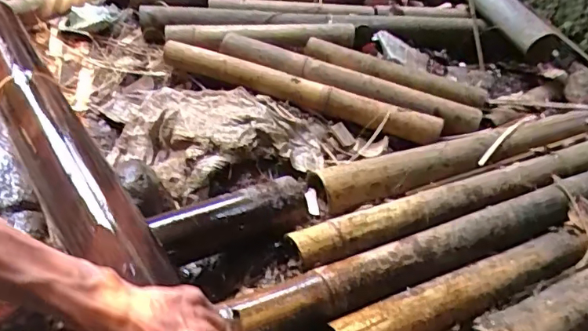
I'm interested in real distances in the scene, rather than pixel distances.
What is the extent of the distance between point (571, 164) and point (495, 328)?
397 mm

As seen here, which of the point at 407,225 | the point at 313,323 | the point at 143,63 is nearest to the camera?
the point at 313,323

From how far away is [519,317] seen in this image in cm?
66.0

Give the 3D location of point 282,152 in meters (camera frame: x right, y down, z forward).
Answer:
(-0.019, -0.022, 0.854)

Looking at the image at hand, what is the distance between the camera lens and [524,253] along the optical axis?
0.731 meters

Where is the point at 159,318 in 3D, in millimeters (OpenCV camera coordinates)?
(-111, 127, 416)

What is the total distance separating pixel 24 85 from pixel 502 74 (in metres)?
0.980

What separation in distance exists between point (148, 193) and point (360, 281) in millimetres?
327

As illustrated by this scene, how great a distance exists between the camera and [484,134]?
0.919m

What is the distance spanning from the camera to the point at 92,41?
1147mm

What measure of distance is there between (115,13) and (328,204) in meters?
0.709

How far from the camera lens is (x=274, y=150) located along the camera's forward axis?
0.839 m

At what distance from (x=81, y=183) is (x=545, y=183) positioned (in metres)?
0.714

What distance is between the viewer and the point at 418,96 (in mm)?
962

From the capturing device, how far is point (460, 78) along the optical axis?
1124 millimetres

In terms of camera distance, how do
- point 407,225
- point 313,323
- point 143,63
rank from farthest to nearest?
point 143,63 → point 407,225 → point 313,323

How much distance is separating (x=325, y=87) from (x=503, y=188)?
0.367 meters

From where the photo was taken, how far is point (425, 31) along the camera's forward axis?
121.5 cm

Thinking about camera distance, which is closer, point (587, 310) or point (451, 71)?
point (587, 310)

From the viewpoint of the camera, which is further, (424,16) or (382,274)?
(424,16)

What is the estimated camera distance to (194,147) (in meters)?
0.833

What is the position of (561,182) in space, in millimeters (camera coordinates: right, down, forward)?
(442, 28, 829)
